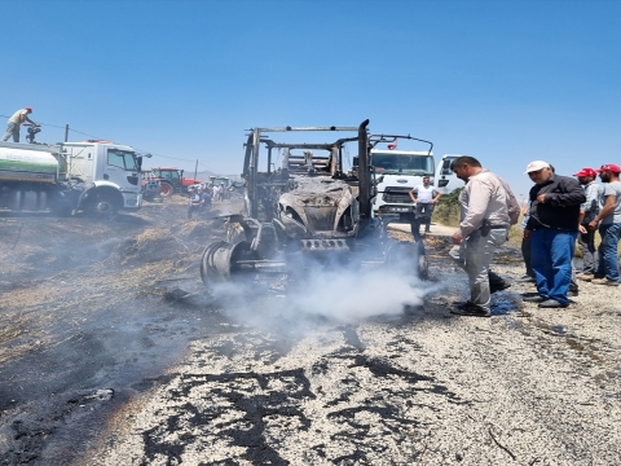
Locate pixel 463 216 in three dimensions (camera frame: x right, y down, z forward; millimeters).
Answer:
(1601, -169, 5360)

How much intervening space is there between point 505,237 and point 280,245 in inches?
106

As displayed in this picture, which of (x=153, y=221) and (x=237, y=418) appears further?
(x=153, y=221)

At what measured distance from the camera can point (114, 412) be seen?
3040 mm

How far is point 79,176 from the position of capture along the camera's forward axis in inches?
682

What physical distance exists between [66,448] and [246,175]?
18.5 feet

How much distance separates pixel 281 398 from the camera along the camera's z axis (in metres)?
3.22

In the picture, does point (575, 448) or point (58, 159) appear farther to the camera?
point (58, 159)

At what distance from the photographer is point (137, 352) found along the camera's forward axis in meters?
4.17

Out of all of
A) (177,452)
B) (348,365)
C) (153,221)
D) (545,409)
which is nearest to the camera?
(177,452)

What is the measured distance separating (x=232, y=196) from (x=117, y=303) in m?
33.0

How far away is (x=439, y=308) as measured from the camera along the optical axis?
18.9 feet

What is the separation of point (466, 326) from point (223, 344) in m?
2.32

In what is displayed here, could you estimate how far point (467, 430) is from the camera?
280 centimetres

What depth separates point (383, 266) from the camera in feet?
21.0

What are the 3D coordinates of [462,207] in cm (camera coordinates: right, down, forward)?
(159, -26, 537)

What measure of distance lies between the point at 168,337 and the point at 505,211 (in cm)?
350

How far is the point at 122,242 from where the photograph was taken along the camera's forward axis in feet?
41.3

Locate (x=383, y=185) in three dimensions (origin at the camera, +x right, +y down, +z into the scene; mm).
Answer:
(2104, -1358, 14815)

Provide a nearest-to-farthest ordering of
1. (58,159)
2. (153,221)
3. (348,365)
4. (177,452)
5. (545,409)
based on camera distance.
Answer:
(177,452), (545,409), (348,365), (58,159), (153,221)

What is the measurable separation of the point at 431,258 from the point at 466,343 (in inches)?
237

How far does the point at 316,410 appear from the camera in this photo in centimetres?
304
